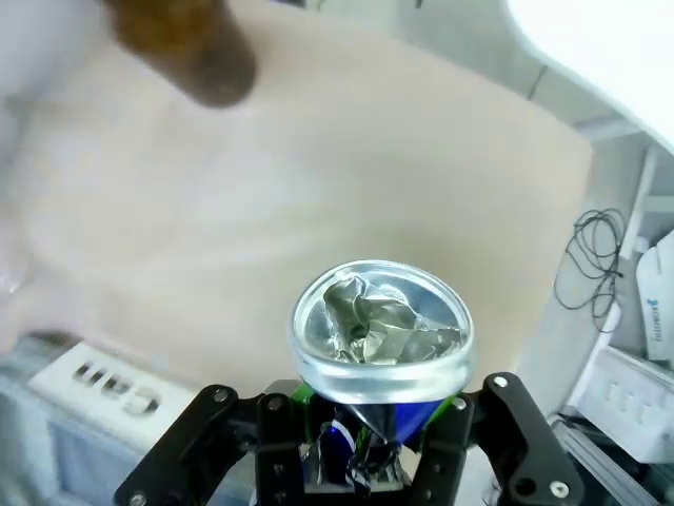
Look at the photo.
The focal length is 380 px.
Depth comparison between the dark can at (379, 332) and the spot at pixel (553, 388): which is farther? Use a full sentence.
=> Of the dark can at (379, 332) and the spot at pixel (553, 388), the camera is farther from the spot at pixel (553, 388).
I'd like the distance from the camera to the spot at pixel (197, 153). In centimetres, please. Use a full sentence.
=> The spot at pixel (197, 153) lies at roughly 24.5 cm from the camera.
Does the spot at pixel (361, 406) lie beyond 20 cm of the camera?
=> nope
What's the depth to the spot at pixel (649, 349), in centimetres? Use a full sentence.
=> The distance between the lens and the spot at pixel (649, 349) is 112.8 cm.
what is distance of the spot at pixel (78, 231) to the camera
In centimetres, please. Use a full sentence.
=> Seen from the camera, the spot at pixel (78, 231) lies at a depth of 25.1 cm.
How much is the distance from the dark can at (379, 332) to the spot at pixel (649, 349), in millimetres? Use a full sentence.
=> Between the dark can at (379, 332) and the spot at pixel (649, 349), the distance is 1625 mm.
